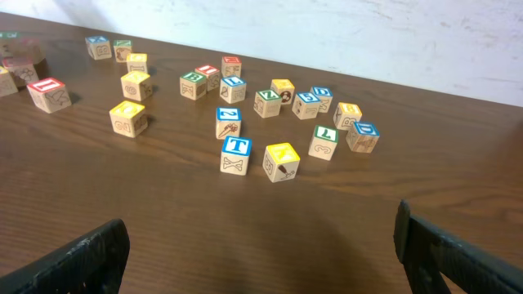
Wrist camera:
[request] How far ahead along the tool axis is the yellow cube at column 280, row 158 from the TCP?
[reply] about 18.1 cm
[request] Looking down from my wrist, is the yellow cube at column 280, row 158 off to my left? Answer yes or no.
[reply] no
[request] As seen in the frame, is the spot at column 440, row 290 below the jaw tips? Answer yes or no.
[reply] yes
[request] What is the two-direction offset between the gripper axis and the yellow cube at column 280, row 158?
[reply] right 2.2 cm; down 5.9 cm
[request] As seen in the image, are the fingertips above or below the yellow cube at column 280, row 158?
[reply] below
